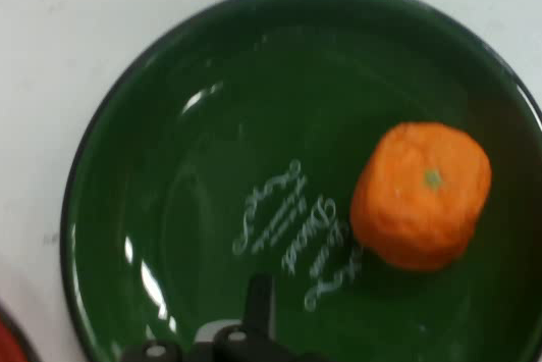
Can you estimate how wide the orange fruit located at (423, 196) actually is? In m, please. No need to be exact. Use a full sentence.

The estimated width of the orange fruit located at (423, 196) is 0.05 m.

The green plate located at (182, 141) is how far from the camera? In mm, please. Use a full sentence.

Seen from the camera, the green plate located at (182, 141) lies at a depth of 311 mm.

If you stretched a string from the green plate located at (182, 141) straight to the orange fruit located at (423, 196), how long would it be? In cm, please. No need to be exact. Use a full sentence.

The 3D distance between the green plate located at (182, 141) and the orange fruit located at (423, 196) comes to 13 cm.

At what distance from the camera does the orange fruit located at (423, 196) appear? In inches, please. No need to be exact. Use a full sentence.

The camera is separated from the orange fruit located at (423, 196) by 10 in.

